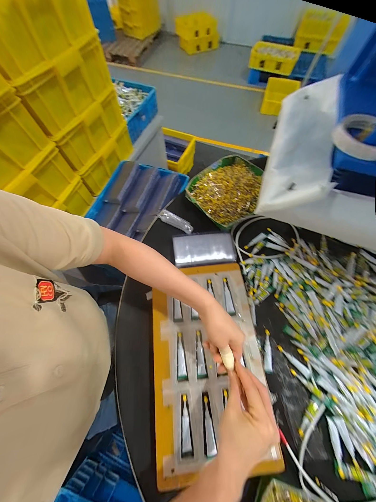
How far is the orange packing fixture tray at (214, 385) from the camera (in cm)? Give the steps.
Edges: (217, 263), (252, 475)
Actual size ≈ 46.2 cm
Apparent size = √((252 − 217)² + (475 − 263)²) = 215 px
Focal length ≈ 170 px
Distance from the camera = focal length × actual size / apparent size = 170 × 46.2 / 215 = 36.5 cm
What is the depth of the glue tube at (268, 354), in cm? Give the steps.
Edges: (266, 329), (268, 373)
Actual size ≈ 10.4 cm
Apparent size = √((268 − 266)² + (373 − 329)²) = 44 px
Distance from the camera = focal length × actual size / apparent size = 170 × 10.4 / 44 = 40.2 cm
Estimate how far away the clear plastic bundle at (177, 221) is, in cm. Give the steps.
Edges: (159, 213), (193, 231)
Actual size ≈ 11.8 cm
Apparent size = √((193 − 159)² + (231 − 213)²) = 38 px
Distance from the camera = focal length × actual size / apparent size = 170 × 11.8 / 38 = 52.8 cm
